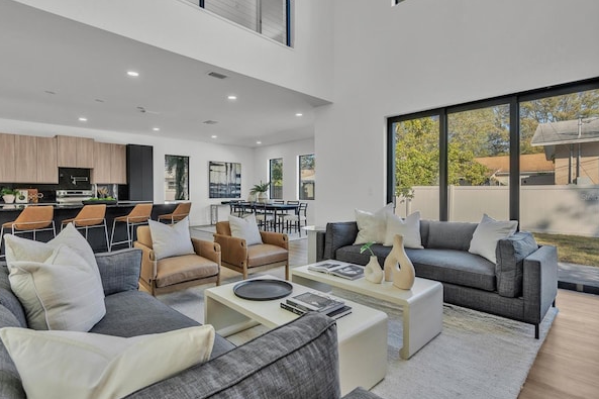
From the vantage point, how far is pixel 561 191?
3608 millimetres

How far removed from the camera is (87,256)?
1809mm

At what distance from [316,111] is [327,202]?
1681 millimetres

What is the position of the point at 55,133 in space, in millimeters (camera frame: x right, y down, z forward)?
(-5787, -1554, 7353)

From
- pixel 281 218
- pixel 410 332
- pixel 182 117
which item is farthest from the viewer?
pixel 281 218

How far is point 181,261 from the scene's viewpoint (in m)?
3.01

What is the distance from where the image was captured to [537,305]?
234 centimetres

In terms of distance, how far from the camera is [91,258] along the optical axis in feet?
6.04

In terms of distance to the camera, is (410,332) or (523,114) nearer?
(410,332)

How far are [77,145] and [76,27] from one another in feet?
17.5

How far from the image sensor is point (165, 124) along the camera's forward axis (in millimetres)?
7418

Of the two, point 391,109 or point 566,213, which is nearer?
point 566,213

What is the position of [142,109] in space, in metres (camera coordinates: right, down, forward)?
(-3.02, -1.73, 6.01)

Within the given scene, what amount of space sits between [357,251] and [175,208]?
456 centimetres

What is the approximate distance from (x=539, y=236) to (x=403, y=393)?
309 centimetres

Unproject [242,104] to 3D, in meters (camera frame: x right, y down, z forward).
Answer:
(-1.03, -1.72, 5.69)

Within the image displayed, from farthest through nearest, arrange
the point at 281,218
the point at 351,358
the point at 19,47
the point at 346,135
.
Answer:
the point at 281,218 > the point at 346,135 > the point at 19,47 > the point at 351,358

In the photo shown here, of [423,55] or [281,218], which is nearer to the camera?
[423,55]

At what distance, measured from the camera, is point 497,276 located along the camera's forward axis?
257 centimetres

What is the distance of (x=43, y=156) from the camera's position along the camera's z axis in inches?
270

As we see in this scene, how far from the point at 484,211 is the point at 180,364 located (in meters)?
4.36

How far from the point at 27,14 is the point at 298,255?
4362 mm

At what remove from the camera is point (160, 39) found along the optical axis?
3.44m
